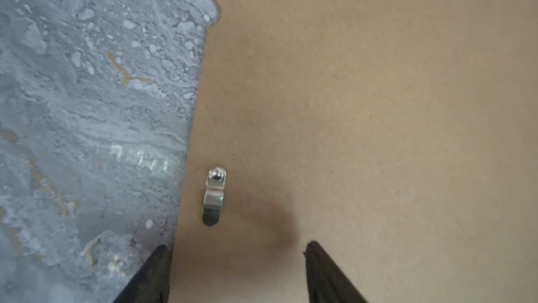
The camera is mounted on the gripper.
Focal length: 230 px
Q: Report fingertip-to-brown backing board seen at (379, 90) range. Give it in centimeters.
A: approximately 9.3 centimetres
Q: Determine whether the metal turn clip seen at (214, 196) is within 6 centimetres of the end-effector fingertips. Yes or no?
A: yes
